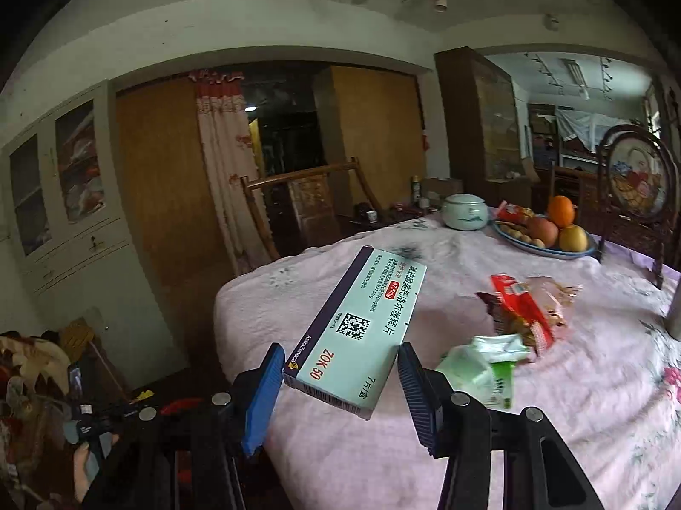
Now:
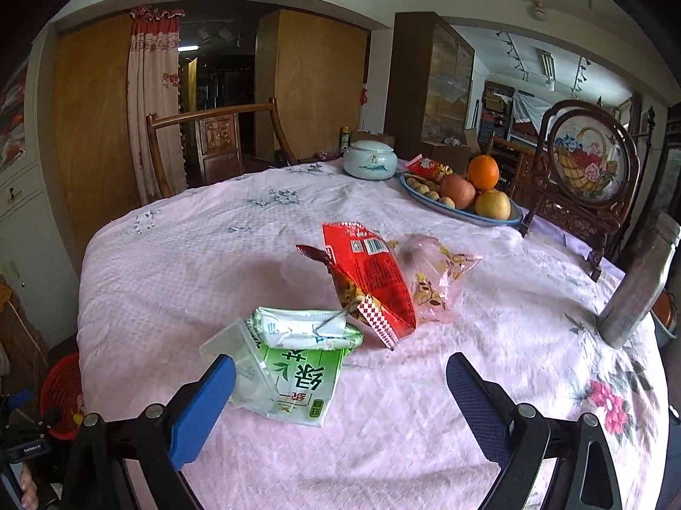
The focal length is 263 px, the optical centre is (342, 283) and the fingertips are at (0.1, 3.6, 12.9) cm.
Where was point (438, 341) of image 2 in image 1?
[561, 354]
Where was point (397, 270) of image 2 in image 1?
[535, 304]
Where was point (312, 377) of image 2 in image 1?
[497, 385]
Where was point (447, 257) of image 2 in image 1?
[560, 291]
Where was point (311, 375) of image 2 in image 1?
[496, 384]
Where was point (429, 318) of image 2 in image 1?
[556, 337]
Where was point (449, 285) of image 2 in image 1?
[563, 312]
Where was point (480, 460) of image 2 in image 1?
[602, 428]
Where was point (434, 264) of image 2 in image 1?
[554, 297]
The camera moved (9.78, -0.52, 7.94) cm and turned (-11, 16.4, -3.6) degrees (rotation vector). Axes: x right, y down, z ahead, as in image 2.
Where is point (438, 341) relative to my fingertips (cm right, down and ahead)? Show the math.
Same point in image 1: (561, 354)
Lens distortion: too large to triangulate
Depth ≈ 23.2 cm
Right of the camera ≈ 9.0 cm
Down from the camera ≈ 5.5 cm
Offset = (right, down, depth) - fingertips = (9.0, 5.5, 23.2) - (0.1, 3.6, 12.9) = (8.9, 1.9, 10.3) cm
Would closing now pinch that exact spot? no
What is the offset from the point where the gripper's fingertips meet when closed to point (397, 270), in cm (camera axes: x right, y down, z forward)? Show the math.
Same point in image 1: (535, 304)
Lens distortion: too large to triangulate
Depth ≈ 21.3 cm
Right of the camera ≈ 4.6 cm
Down from the camera ≈ -1.1 cm
Offset = (right, down, depth) - fingertips = (4.6, -1.1, 21.3) - (0.1, 3.6, 12.9) = (4.5, -4.7, 8.4) cm
Would closing now pinch that exact spot? no
